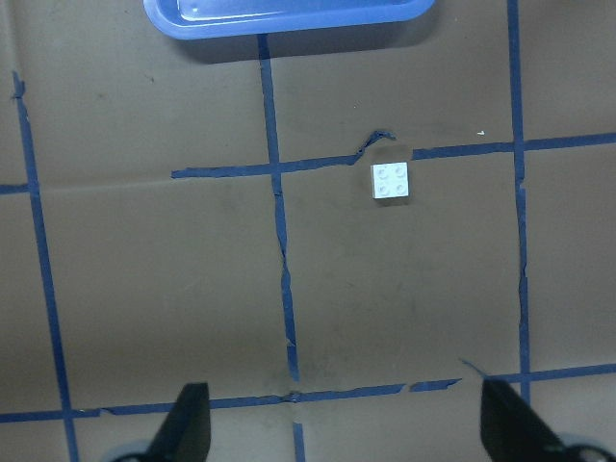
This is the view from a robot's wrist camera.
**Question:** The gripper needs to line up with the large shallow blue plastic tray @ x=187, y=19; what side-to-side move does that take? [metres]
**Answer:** 0.128 m left, roughly.

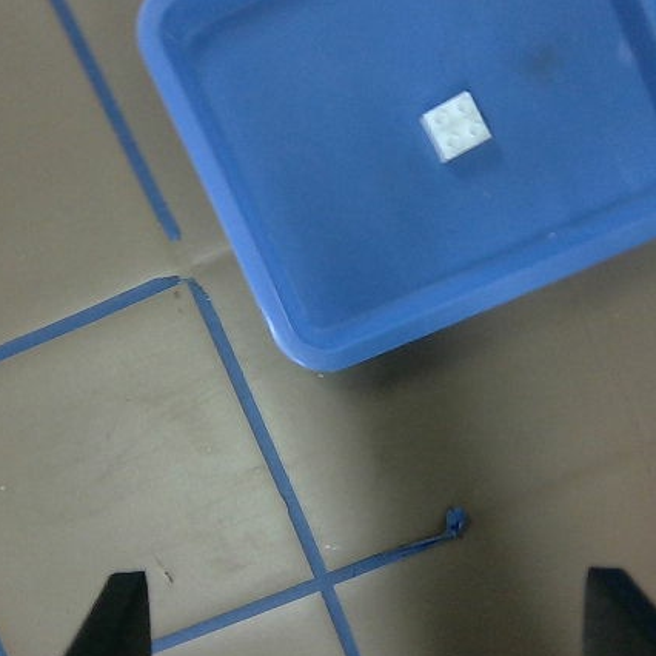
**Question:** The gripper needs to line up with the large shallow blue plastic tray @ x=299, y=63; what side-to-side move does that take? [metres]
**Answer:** 0.025 m left, roughly.

